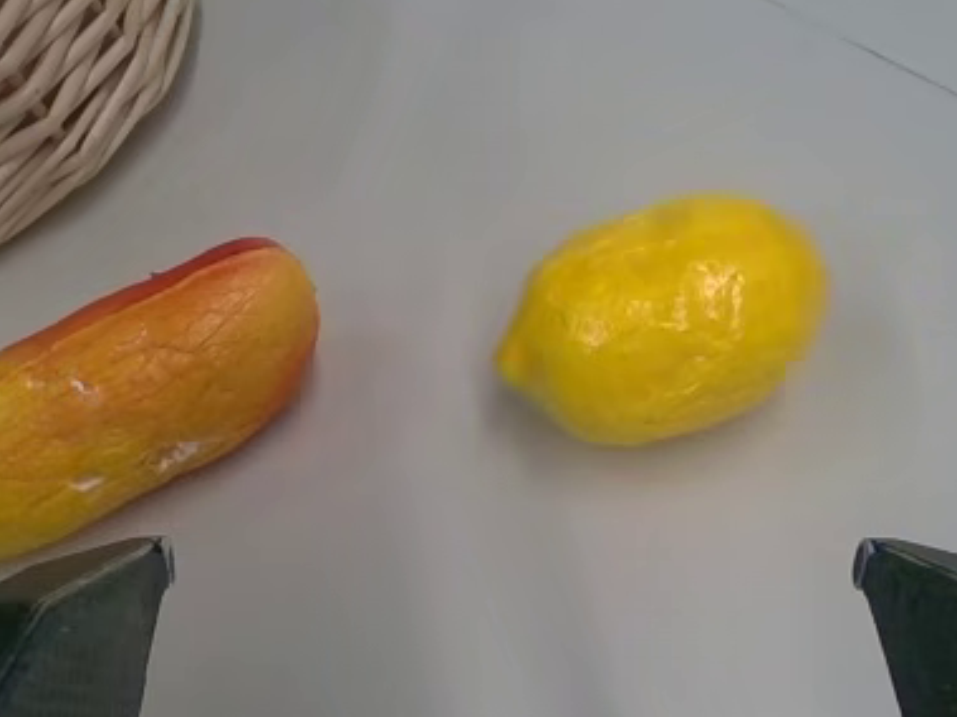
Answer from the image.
In the real world, how wide is the lemon at column 665, row 319 (centimetres)? A rough figure will do. Digits only. -> 5
Can you estimate how long the lemon at column 665, row 319 is (centimetres)? A rough figure will do. Digits only. -> 8
Give me the range from the camera to the lemon at column 665, row 319. (in centimetres) A rough figure will do. Digits only. -> 21
